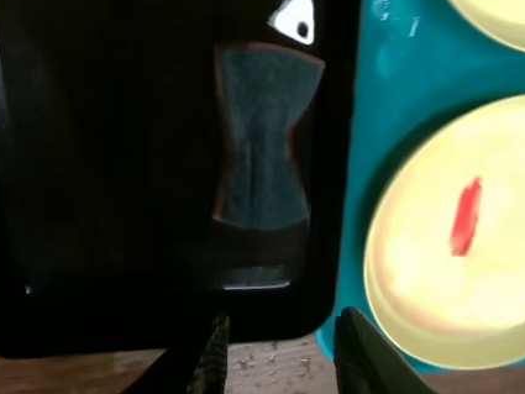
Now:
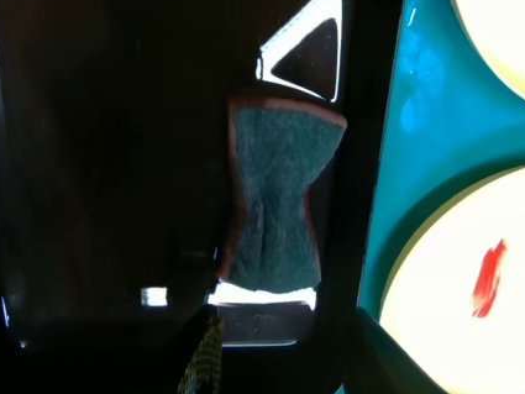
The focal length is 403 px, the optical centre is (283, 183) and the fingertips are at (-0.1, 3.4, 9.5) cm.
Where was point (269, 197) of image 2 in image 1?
[256, 135]
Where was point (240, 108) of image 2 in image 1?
[225, 49]
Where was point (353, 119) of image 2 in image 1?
[331, 60]
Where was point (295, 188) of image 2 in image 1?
[279, 125]
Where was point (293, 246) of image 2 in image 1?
[280, 183]
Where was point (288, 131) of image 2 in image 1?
[269, 70]
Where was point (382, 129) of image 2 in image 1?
[354, 66]
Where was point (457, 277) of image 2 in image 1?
[436, 218]
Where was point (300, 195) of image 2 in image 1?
[285, 133]
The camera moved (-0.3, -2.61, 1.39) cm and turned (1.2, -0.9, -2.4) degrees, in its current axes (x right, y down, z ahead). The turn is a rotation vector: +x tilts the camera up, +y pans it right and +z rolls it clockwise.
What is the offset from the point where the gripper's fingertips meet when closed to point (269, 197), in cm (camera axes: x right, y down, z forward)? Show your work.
Match in image 1: (256, 135)
Lens distortion: small
Without the rotation = (256, 135) rotated by (-1.2, 0.9, 2.4) degrees = (264, 143)
Parallax in y = 143 - 197 = -54 px
Pixels from centre = 143 - 183 = -40 px
Depth = (focal length × move down - pixels from centre × move ahead) / parallax = (403 × (-2.61) - (-40) × 1.39) / (-54) = (-1051.83 - (-55.6)) / (-54) = -996.23 / (-54) = 18.4 cm
Right of the camera = (x - centre x) × depth / focal length = (269 - 283) × 18.4 / 403 = -0.6 cm
Down from the camera = (y - centre y) × depth / focal length = (197 - 183) × 18.4 / 403 = 0.6 cm
Offset = (right, down, depth) - fingertips = (-0.6, 0.6, 18.4) - (-0.1, 3.4, 9.5) = (-0.5, -2.8, 8.9) cm
Is that point where the fingertips would close? no
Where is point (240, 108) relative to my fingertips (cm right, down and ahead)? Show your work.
Match in image 1: (225, 49)
Lens distortion: small
Without the rotation = (225, 49) rotated by (-1.2, 0.9, 2.4) degrees = (237, 56)
Parallax in y = 56 - 108 = -52 px
Pixels from centre = 56 - 183 = -127 px
Depth = (focal length × move down - pixels from centre × move ahead) / parallax = (403 × (-2.61) - (-127) × 1.39) / (-52) = (-1051.83 - (-176.53)) / (-52) = -875.3 / (-52) = 16.8 cm
Right of the camera = (x - centre x) × depth / focal length = (240 - 283) × 16.8 / 403 = -1.8 cm
Down from the camera = (y - centre y) × depth / focal length = (108 - 183) × 16.8 / 403 = -3.1 cm
Offset = (right, down, depth) - fingertips = (-1.8, -3.1, 16.8) - (-0.1, 3.4, 9.5) = (-1.7, -6.5, 7.3) cm
Is that point where the fingertips would close? no
